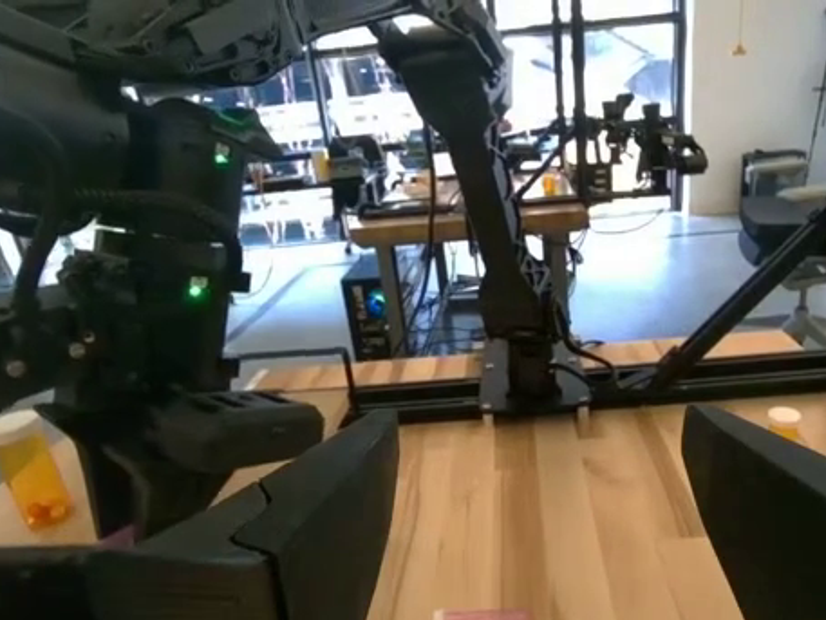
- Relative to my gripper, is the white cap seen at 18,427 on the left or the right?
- Left
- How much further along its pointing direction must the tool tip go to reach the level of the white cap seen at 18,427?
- About 16.8 cm
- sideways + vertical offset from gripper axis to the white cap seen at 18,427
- Left 25.3 cm; down 9.5 cm
